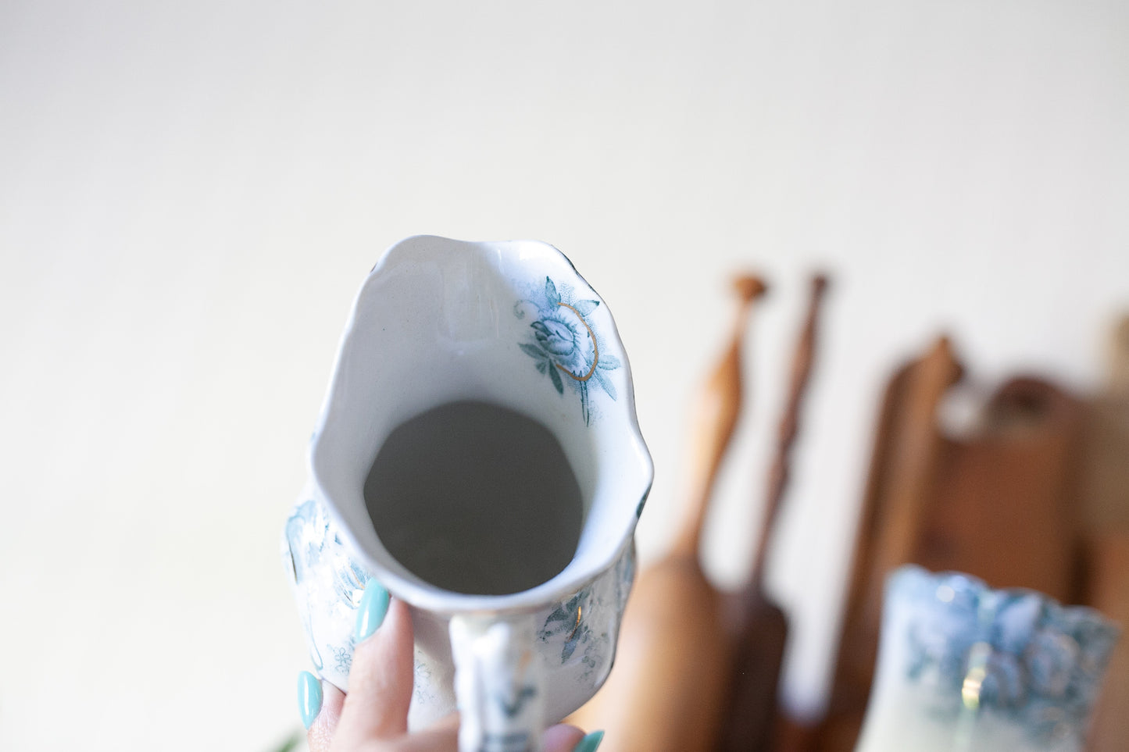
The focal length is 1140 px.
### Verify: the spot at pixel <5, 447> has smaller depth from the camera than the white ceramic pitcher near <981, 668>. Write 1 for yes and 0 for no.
0

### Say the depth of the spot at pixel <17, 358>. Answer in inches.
22in.

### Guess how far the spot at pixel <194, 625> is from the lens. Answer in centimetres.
56cm.

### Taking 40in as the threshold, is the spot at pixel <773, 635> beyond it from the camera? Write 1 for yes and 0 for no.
0

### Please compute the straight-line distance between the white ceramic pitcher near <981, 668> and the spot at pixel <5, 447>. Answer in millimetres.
452mm.

